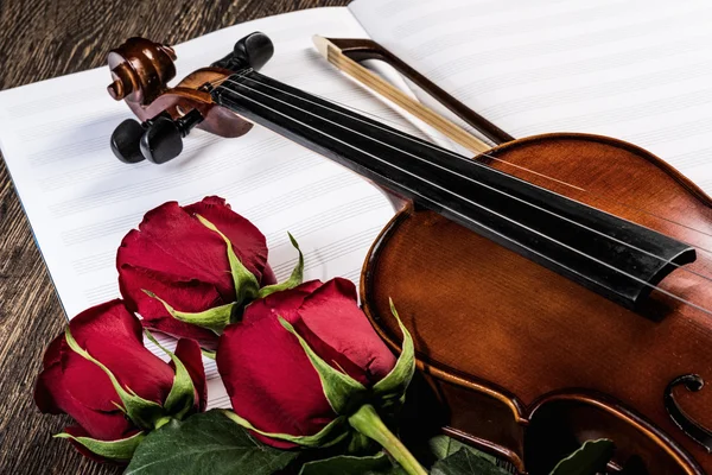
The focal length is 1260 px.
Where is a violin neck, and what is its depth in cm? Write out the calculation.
Position in the image: (468, 191)
Endpoints: (222, 84), (663, 277)
Apparent span = √((663 − 222)² + (277 − 84)²) = 481 px
Actual span ≈ 23.7 cm
Distance = focal length × actual span ÷ apparent span = 1260 × 23.7 ÷ 481 = 62.1 cm
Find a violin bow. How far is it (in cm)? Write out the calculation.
Position in the image: (374, 82)
Endpoints: (317, 35), (497, 144)
Apparent span = √((497 − 317)² + (144 − 35)²) = 210 px
Actual span ≈ 13.2 cm
Distance = focal length × actual span ÷ apparent span = 1260 × 13.2 ÷ 210 = 79.2 cm
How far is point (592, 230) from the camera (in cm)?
59.4
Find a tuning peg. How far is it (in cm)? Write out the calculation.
Position in the image: (167, 137)
Endpoints: (144, 156), (198, 112)
Apparent span = √((198 − 144)² + (156 − 112)²) = 70 px
Actual span ≈ 4.1 cm
Distance = focal length × actual span ÷ apparent span = 1260 × 4.1 ÷ 70 = 73.8 cm
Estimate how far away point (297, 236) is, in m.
0.712
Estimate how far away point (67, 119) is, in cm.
80.2
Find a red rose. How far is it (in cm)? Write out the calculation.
Position in the image: (286, 365)
Endpoints: (231, 403), (360, 310)
Apparent span = √((360 − 231)² + (403 − 310)²) = 159 px
Actual span ≈ 6.6 cm
Distance = focal length × actual span ÷ apparent span = 1260 × 6.6 ÷ 159 = 52.3 cm
